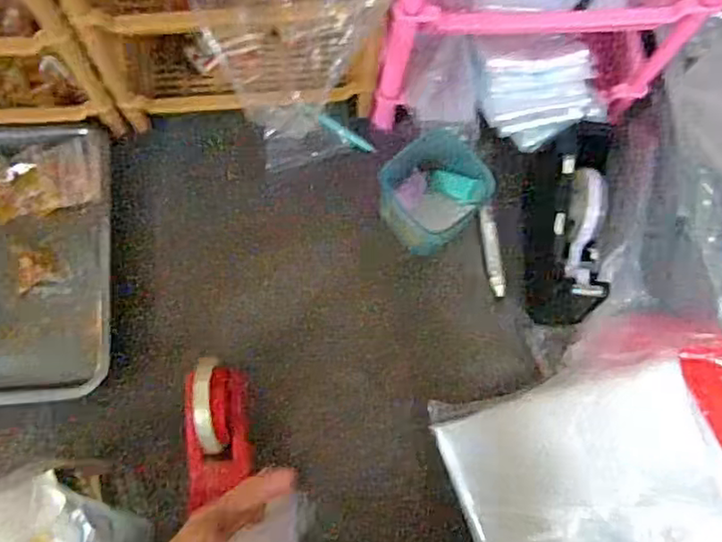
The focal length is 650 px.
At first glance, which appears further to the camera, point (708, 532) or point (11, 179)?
point (11, 179)

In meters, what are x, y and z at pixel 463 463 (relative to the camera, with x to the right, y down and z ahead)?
(0.104, 0.200, 0.661)

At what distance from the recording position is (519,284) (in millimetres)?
746

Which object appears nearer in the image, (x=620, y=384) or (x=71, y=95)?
(x=620, y=384)

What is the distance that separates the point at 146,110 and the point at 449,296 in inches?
16.33

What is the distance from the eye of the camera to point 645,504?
640 mm

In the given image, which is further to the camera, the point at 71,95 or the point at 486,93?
the point at 71,95

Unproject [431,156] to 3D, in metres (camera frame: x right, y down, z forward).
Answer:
(0.075, -0.124, 0.723)

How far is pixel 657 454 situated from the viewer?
0.650m

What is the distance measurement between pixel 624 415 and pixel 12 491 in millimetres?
584

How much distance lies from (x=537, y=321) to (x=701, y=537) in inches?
10.42

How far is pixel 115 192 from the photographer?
2.362 feet

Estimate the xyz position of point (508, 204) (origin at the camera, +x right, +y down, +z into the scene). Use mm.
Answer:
(168, -75, 755)

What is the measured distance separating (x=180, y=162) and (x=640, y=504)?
0.615m

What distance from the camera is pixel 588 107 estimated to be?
707 mm

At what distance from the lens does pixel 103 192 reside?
0.717 meters

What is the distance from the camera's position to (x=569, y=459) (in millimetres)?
649

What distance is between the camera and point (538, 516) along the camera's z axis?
2.098ft

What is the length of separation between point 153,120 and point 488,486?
550 mm

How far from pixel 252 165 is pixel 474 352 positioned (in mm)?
341

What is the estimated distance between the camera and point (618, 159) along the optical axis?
70.9cm
